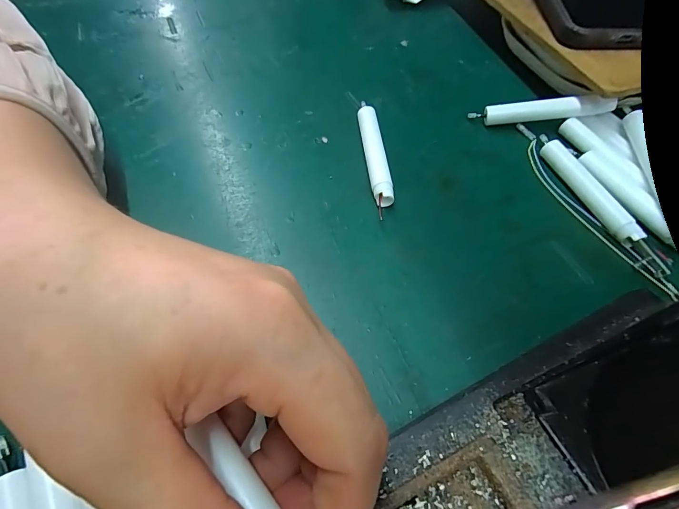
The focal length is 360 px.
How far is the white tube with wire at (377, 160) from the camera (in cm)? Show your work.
Opposite edges: (362, 101), (387, 207)
True span: about 7.0 cm
Span in the image = sqrt((387 - 362)^2 + (207 - 101)^2) = 109 px
Distance from the camera = focal length * true span / span in the image = 360 * 7.0 / 109 = 23.1 cm
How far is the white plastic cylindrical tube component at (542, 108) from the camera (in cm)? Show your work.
Opposite edges: (467, 117), (618, 101)
True span: about 10.3 cm
Span in the image = sqrt((618 - 467)^2 + (117 - 101)^2) = 152 px
Distance from the camera = focal length * true span / span in the image = 360 * 10.3 / 152 = 24.4 cm
